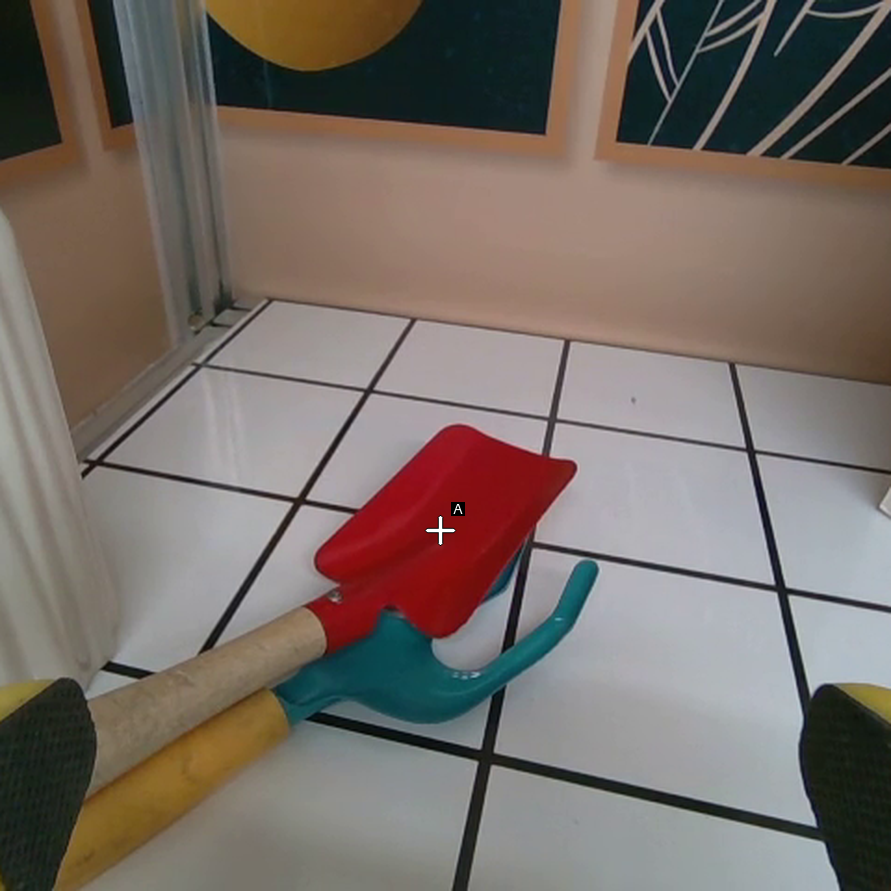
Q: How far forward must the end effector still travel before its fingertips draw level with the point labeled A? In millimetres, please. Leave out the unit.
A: 157
